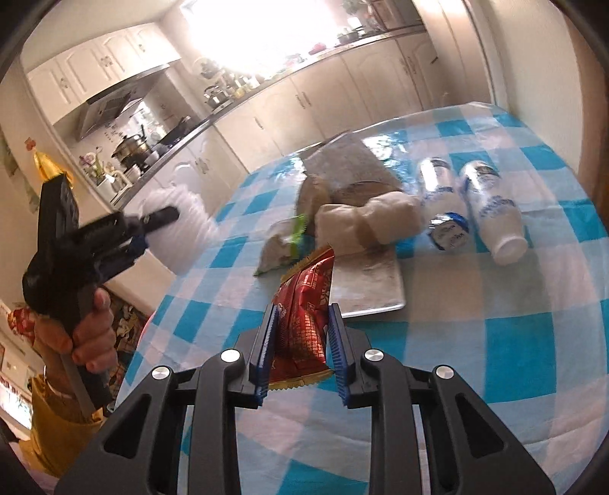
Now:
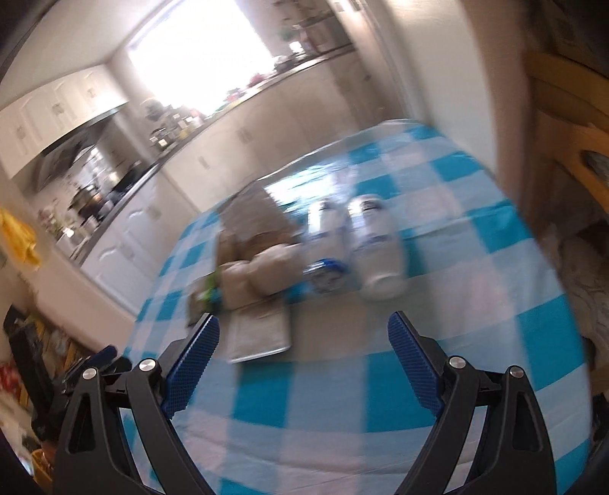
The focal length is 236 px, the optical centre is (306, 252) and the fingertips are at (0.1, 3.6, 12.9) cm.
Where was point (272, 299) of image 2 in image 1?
[380, 250]
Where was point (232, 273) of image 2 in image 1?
[339, 215]
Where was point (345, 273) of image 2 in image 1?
[467, 232]
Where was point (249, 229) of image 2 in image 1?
[343, 177]
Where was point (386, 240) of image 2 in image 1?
[512, 205]
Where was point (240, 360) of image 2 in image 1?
[343, 316]
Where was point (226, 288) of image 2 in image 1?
[323, 232]
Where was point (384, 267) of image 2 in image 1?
[514, 230]
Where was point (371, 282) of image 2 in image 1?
[502, 243]
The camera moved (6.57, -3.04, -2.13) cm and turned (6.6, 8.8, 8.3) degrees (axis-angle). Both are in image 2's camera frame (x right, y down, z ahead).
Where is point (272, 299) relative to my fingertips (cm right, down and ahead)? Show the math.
Match in image 1: (380, 250)
Lens distortion: small
Corrected for the turn = (380, 250) rotated by (-6.6, -8.8, -8.3) degrees = (343, 269)
Parallax in x = 343 - 272 = 71 px
Pixels from centre = 343 - 306 = 37 px
Depth = (focal length * move right - pixels from centre * move ahead) / parallax = (236 * 6.57 - 37 * (-2.13)) / 71 = (1550.52 - (-78.81)) / 71 = 1629.33 / 71 = 22.9 cm
Right of the camera = (x - centre x) * depth / focal length = (272 - 306) * 22.9 / 236 = -3.3 cm
Down from the camera = (y - centre y) * depth / focal length = (299 - 252) * 22.9 / 236 = 4.6 cm
From the fingertips = (right, down, depth) - fingertips = (-3.3, 4.6, 22.9) - (0.1, 3.6, 12.9) = (-3.4, 1.0, 10.0) cm
Is that point where the fingertips would close? no
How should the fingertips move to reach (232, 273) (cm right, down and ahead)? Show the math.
Match in image 1: (339, 215)
Lens distortion: small
Corrected for the turn = (339, 215) rotated by (-6.6, -8.8, -8.3) degrees = (299, 241)
Parallax in x = 299 - 232 = 67 px
Pixels from centre = 299 - 306 = -7 px
Depth = (focal length * move right - pixels from centre * move ahead) / parallax = (236 * 6.57 - (-7) * (-2.13)) / 67 = (1550.52 - 14.91) / 67 = 1535.61 / 67 = 22.9 cm
Right of the camera ~ -7.5 cm
Down from the camera ~ 2.2 cm
From the fingertips = (right, down, depth) - fingertips = (-7.5, 2.2, 22.9) - (0.1, 3.6, 12.9) = (-7.6, -1.4, 10.0) cm
Is that point where the fingertips would close? no
